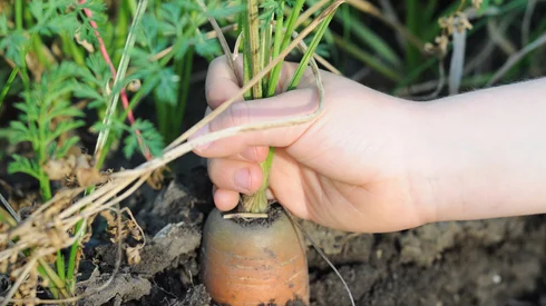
Camera-to-carrot @ (x=253, y=262) range?
~52.4 centimetres
